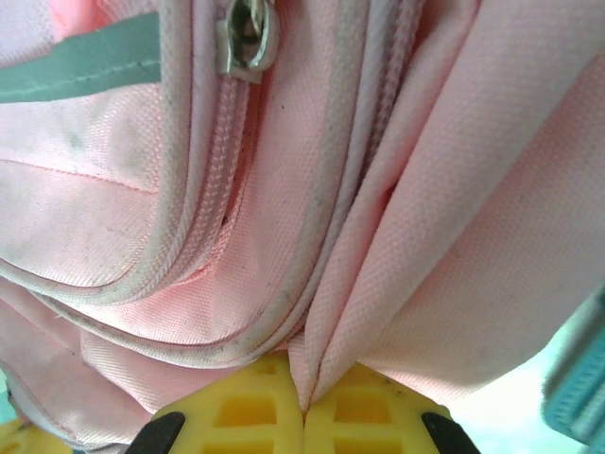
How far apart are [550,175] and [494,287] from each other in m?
0.024

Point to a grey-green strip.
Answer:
[86,65]

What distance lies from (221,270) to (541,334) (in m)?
0.075

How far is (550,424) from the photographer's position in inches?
4.27

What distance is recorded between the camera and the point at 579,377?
99 millimetres

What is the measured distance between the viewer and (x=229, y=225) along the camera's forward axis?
90 mm

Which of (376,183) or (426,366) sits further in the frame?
(426,366)

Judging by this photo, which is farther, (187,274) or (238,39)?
(187,274)

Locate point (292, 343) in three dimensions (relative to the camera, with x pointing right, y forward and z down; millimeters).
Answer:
(-2, 84, 25)

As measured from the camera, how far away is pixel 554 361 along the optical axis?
0.105 meters

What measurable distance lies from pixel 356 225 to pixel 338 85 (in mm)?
24

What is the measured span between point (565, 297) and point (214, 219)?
0.255 ft

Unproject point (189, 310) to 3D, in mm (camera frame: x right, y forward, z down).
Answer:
(-30, 98, 21)

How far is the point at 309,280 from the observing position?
7.7cm

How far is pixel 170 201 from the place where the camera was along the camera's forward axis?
0.080 meters

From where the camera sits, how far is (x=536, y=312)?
78 millimetres

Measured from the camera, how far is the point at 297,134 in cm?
7.2
